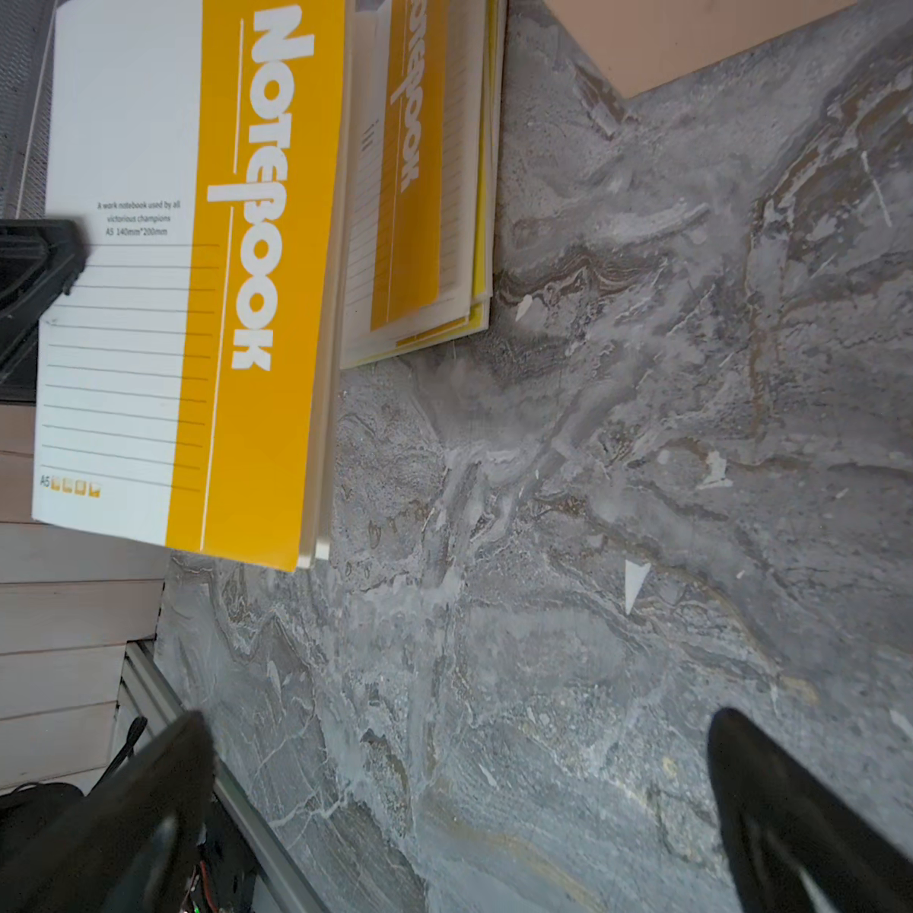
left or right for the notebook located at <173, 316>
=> Left, no doubt.
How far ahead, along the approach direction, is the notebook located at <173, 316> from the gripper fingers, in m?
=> Something like 0.133 m.
